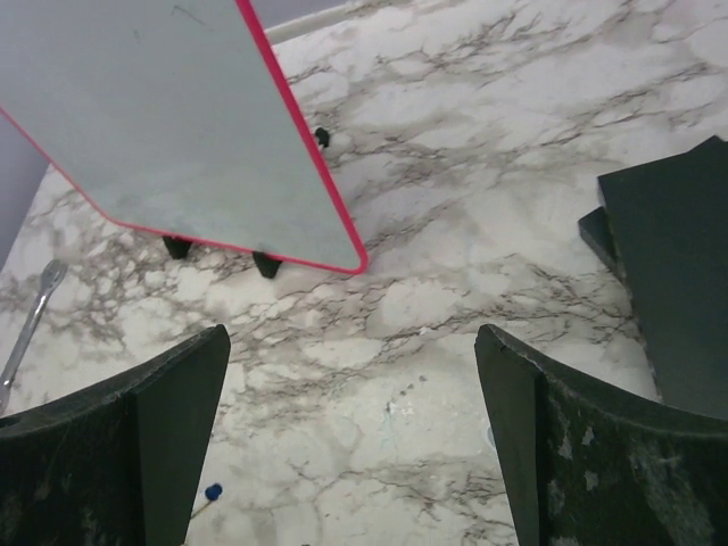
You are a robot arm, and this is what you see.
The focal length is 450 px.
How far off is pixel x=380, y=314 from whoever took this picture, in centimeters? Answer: 37.5
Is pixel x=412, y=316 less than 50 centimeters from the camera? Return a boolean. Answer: true
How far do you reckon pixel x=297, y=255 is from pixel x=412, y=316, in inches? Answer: 4.6
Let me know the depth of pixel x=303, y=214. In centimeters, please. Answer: 34.0
